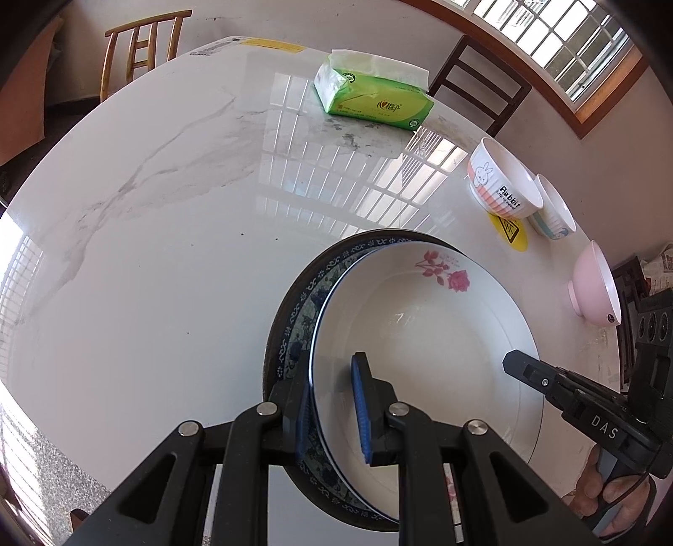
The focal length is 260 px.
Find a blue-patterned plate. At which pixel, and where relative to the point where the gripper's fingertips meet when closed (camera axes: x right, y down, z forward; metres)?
(308, 303), offset (-0.012, -0.028, 0.002)

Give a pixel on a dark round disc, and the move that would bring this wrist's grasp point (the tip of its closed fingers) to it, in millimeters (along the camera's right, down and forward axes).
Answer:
[278,332], offset (-26, -15, -10)

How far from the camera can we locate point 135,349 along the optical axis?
11.8 centimetres

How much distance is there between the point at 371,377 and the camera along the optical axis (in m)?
0.10

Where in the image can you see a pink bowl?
(595, 286)

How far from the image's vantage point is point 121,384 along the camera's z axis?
4.23 inches

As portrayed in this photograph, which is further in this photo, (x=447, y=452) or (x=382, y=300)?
(x=382, y=300)

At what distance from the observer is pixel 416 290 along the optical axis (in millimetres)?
160

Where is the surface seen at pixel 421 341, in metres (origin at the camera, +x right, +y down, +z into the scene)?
(0.057, 0.033, 0.154)

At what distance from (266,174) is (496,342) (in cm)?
22.5

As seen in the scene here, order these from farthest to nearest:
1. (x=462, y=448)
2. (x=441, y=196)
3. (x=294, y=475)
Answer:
(x=441, y=196), (x=294, y=475), (x=462, y=448)

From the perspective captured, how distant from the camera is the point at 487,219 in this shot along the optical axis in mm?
269

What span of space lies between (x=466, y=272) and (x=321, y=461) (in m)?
0.15

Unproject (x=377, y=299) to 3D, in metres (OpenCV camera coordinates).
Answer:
(0.026, 0.005, 0.146)

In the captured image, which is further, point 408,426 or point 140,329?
point 140,329

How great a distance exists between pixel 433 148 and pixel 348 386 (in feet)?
1.07

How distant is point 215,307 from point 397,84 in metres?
0.31

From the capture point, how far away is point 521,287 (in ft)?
0.80

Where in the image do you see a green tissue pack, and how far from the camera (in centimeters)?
[372, 96], 22.6 centimeters

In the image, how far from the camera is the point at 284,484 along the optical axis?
0.12 metres

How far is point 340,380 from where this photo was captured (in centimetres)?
11.4
